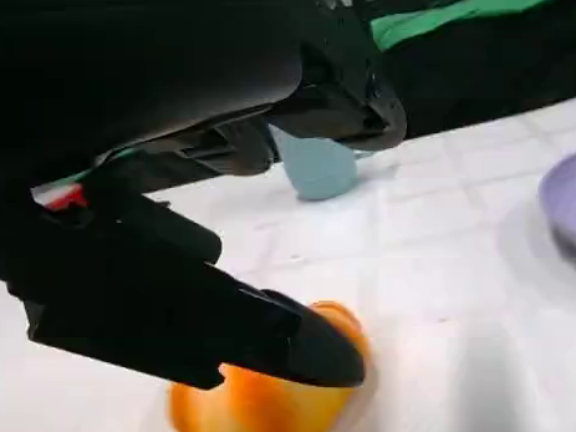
(1) whether the bread @ column 260, row 416 is farther from the viewer than the spot at column 513, row 201
Format: JSON
Solution: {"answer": false}
(2) Compare the depth of the spot at column 556, row 67 and the spot at column 371, row 263. Which is farther? Format: JSON
Solution: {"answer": "spot at column 556, row 67"}
(3) distance from camera to the spot at column 268, row 410, in centimeters? Format: JSON
Solution: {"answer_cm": 22.8}
(4) Based on this photo, what's the distance between the spot at column 500, row 166 and the bread @ column 260, row 416, in centimeters? Format: JSON
Solution: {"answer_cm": 34.4}
(5) Roughly how far is the spot at column 268, row 410 from the spot at column 153, row 425 in the actual scene, in centimeters? Format: JSON
Solution: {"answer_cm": 8.1}
(6) distance from the spot at column 556, row 67 to the spot at column 371, row 263, in centimeters? Format: JSON
Solution: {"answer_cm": 56.5}
(7) Let me know whether the spot at column 500, row 166 is farther from the camera than 20 centimetres. Format: JSON
Solution: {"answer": true}
(8) Quick one: depth of the spot at column 153, row 425, in centimeters? Format: JSON
Solution: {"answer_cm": 27.1}
